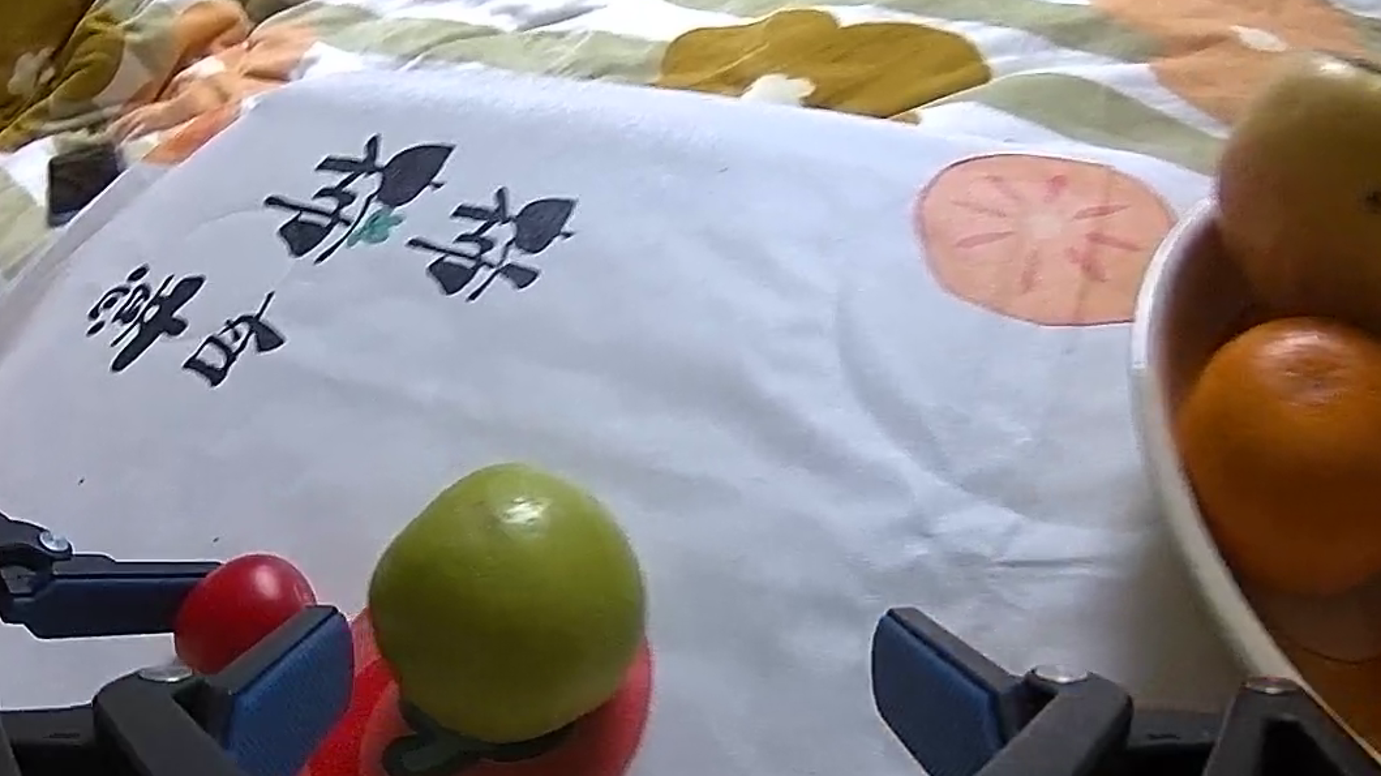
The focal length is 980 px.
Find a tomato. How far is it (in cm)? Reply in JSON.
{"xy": [248, 599], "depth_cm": 19.6}
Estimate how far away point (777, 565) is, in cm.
21.0
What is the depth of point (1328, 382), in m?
0.15
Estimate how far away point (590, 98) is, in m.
0.36
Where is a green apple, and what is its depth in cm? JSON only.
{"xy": [509, 599], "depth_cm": 16.6}
